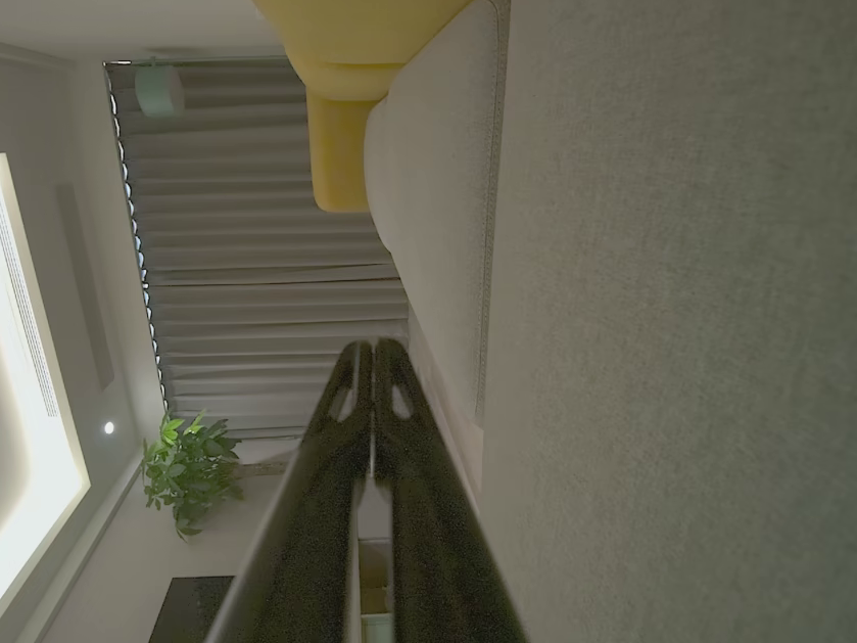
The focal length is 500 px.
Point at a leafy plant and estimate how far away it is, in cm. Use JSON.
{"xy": [188, 465], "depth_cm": 333.3}
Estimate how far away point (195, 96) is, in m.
3.47
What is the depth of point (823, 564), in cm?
12.0
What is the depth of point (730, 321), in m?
0.15
